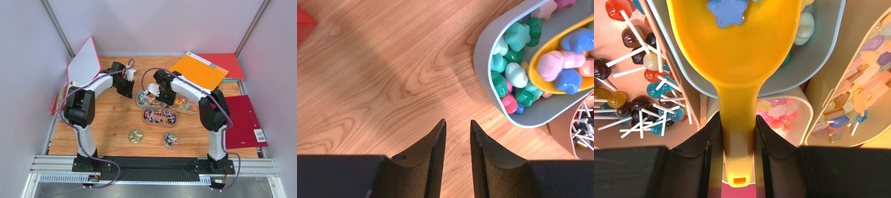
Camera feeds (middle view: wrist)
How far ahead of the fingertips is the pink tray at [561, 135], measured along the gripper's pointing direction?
20 millimetres.
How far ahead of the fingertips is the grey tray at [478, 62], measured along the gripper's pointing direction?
41 millimetres.
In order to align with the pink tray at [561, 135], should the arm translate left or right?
Right.
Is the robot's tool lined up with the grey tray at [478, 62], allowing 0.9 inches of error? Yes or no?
No.
